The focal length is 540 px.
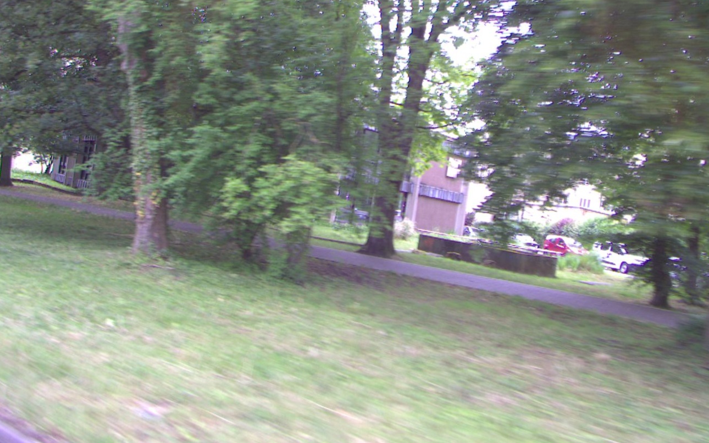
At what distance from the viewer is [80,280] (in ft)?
25.0

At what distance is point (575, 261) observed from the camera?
23791 mm

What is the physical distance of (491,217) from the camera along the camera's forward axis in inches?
350

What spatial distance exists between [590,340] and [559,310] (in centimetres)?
231

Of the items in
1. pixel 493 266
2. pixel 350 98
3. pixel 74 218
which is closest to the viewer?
pixel 350 98

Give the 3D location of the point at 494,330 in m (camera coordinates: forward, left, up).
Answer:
(7.86, -2.06, -1.53)

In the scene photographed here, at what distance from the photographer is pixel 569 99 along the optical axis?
17.5ft

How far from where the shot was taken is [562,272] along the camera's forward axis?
22.9 m

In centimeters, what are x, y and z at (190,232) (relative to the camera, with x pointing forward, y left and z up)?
(1679, 500, -31)

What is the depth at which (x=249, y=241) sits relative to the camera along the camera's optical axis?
10393mm

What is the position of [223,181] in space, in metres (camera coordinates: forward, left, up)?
(9.48, 2.25, 0.66)

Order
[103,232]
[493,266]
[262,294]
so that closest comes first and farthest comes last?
[262,294] < [103,232] < [493,266]

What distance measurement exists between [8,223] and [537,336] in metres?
13.1

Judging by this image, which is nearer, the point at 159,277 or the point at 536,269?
the point at 159,277

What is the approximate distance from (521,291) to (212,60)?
26.7 ft

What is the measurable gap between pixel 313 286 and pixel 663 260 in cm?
970

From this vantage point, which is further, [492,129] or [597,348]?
[492,129]

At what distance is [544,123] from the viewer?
537 cm

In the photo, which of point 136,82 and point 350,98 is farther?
point 350,98

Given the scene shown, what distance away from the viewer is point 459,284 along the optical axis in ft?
38.7

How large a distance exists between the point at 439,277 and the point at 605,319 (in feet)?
13.5

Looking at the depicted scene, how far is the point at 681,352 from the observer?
7047 millimetres

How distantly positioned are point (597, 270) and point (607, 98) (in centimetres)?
2088
